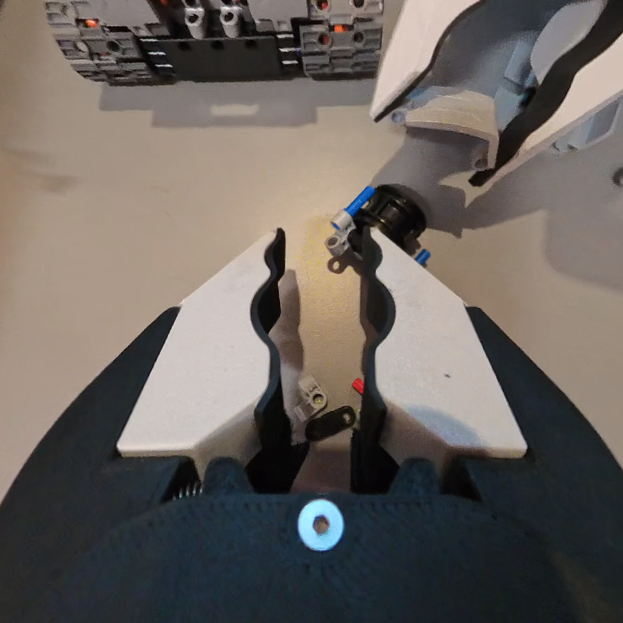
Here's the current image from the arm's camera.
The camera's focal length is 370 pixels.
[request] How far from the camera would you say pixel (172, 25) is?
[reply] Estimated at 0.157 m.
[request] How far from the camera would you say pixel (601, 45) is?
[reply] Estimated at 0.106 m.
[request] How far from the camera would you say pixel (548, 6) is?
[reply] Estimated at 0.187 m.
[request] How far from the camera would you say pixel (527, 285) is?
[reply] Estimated at 0.173 m.
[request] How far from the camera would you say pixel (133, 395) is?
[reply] Estimated at 0.075 m.
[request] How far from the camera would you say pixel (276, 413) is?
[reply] Estimated at 0.080 m.
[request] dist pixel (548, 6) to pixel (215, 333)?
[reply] I'd say 0.259 m.
